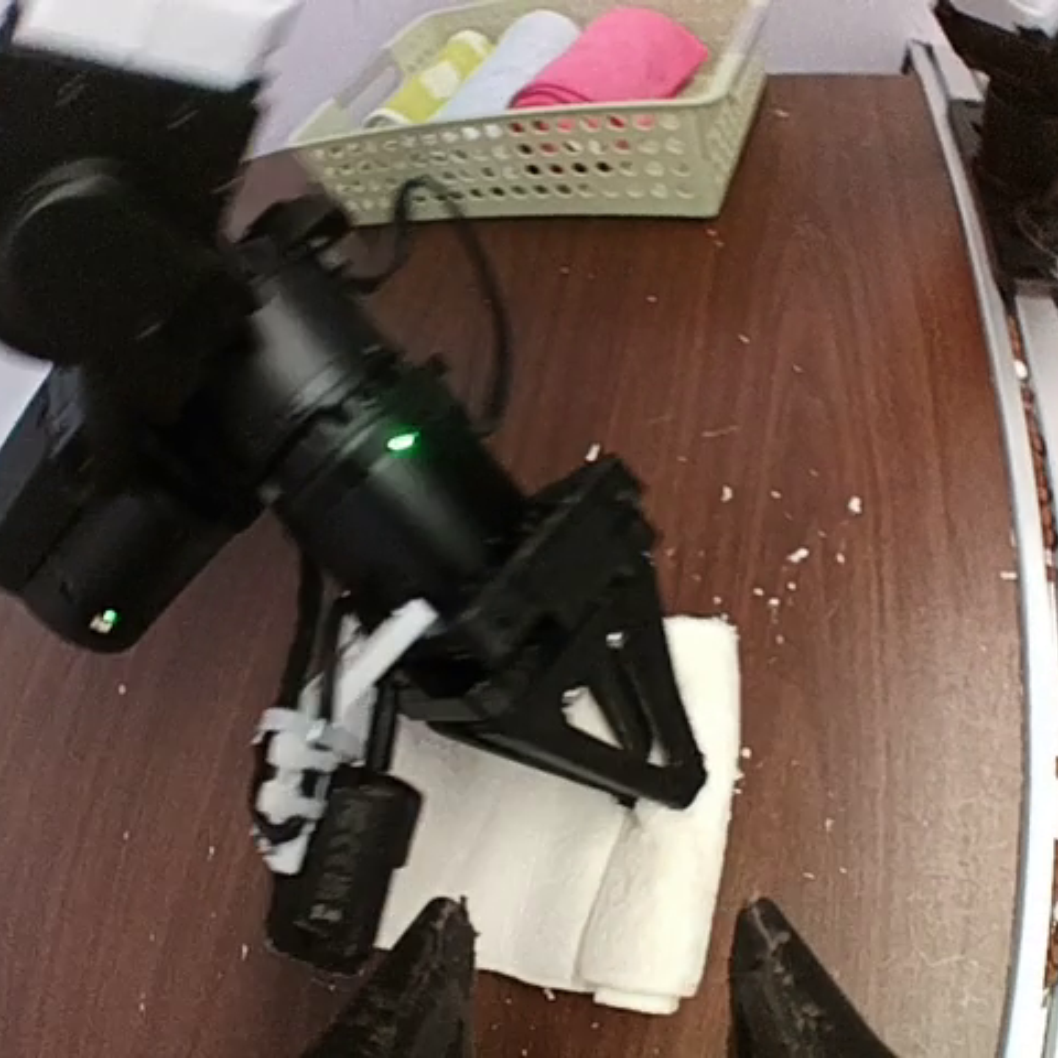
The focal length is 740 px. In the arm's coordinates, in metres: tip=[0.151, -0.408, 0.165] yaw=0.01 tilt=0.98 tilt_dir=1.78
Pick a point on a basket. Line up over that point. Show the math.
Basket: at (627, 159)
Spot straight below the gripper: (719, 938)
Gap right in the image ~ -0.015 m
Gap up in the image ~ 0.379 m
Image right, in the arm's axes = (cos(yaw), sin(yaw)) = (cos(0.01), sin(0.01)) = (1.000, 0.010)
Image up, in the arm's axes = (-sin(yaw), cos(yaw)) = (-0.010, 1.000)
Move = gap right * image right + gap up * image up = -0.015 * (1.000, 0.010) + 0.379 * (-0.010, 1.000) = (-0.019, 0.379) m
Target = tip + move = (0.151, -0.408) + (-0.019, 0.379) = (0.132, -0.029) m
Length of the move = sqrt((-0.019)**2 + 0.379**2) = 0.379 m
Lined up before the move (within 0.02 m)? 0.379 >= 0.02, so no
